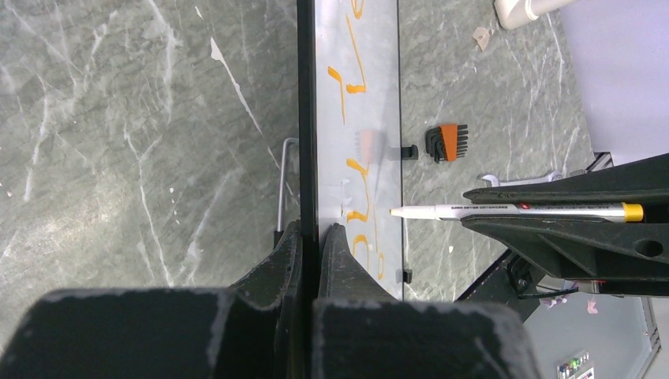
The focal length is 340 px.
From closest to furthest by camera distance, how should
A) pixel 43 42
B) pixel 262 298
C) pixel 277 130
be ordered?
pixel 262 298 < pixel 43 42 < pixel 277 130

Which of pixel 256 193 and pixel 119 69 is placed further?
pixel 256 193

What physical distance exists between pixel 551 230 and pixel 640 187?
44 mm

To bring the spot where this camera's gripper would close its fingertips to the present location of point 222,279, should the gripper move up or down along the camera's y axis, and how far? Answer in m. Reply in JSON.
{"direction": "down", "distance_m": 0.069}

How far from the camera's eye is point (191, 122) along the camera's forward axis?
31.4 cm

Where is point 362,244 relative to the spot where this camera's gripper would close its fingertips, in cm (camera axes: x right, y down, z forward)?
(2.2, 1.1, 3.6)

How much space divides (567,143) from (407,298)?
17.56 inches

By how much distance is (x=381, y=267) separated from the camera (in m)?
0.225

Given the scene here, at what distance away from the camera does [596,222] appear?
16.6cm

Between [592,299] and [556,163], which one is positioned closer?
[556,163]

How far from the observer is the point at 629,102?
0.626 meters

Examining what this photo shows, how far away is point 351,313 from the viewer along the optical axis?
0.034 meters

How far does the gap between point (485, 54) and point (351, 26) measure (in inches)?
16.43

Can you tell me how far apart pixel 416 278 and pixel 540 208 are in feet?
0.930

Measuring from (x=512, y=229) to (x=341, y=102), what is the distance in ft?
0.378

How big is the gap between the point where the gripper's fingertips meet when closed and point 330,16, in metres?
0.094

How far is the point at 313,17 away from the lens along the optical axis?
5.13 inches

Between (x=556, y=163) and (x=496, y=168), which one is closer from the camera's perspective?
(x=496, y=168)

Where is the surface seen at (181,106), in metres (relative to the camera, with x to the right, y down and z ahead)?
(-0.140, -0.077, 0.310)

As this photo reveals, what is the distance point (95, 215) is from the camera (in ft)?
0.920

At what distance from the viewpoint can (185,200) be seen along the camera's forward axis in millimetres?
314

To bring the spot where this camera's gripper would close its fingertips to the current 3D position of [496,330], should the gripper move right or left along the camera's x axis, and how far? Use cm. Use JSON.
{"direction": "right", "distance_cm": 2.2}

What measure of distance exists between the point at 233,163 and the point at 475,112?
360 millimetres

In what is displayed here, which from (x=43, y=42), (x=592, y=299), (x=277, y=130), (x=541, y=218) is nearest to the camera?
(x=541, y=218)

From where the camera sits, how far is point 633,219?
6.59 inches

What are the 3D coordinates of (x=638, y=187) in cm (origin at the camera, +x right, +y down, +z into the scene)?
(14.8, -0.2, 16.3)

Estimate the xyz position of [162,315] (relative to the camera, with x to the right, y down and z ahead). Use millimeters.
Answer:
(-17, 12, 34)
